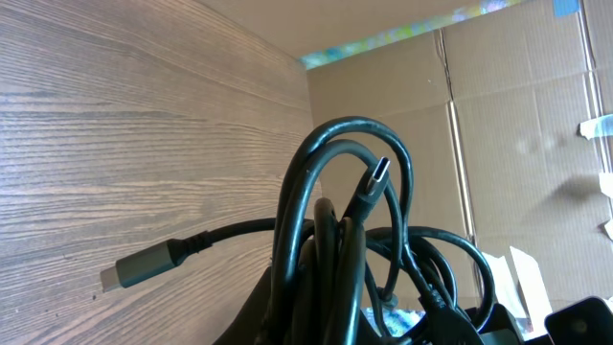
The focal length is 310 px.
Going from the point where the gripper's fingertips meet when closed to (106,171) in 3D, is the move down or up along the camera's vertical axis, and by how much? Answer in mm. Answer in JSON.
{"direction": "up", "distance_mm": 36}

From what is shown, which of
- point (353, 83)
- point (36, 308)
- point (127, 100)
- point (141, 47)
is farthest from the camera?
point (353, 83)

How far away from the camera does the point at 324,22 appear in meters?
0.817

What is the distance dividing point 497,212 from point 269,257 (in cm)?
61.7

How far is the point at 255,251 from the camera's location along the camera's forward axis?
2.317 feet

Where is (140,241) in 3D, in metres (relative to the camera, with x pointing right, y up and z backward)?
(-0.254, -0.105, -0.470)

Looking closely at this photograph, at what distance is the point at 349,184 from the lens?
96.9 cm

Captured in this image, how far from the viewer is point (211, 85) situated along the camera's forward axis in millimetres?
652

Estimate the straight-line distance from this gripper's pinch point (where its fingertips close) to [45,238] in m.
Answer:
0.414

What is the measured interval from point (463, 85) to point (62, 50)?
888 millimetres

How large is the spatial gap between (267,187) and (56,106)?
1.530 ft

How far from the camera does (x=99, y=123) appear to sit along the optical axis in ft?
1.437

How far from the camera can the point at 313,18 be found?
788mm

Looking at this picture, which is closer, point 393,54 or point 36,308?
point 36,308

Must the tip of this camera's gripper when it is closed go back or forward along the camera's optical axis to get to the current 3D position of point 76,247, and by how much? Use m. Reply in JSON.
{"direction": "forward", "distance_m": 0.297}

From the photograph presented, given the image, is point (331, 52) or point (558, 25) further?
point (331, 52)

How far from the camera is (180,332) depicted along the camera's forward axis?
50.9 cm

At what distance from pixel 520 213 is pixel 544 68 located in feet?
1.222

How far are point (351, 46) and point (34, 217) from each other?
35.44 inches

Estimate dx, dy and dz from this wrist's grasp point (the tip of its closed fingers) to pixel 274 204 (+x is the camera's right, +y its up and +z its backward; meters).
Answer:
(-0.084, -0.048, -0.707)

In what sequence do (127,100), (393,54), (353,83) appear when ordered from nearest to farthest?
(127,100), (393,54), (353,83)

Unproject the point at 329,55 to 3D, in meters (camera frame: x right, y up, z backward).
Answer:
(0.071, 0.389, -1.026)

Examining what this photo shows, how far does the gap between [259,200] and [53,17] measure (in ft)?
1.597

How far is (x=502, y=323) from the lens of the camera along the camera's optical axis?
8.90 inches

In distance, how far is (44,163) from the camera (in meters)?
0.375

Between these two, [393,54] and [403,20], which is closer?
[403,20]

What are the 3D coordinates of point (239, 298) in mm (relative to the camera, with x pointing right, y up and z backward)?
(-140, -260, -642)
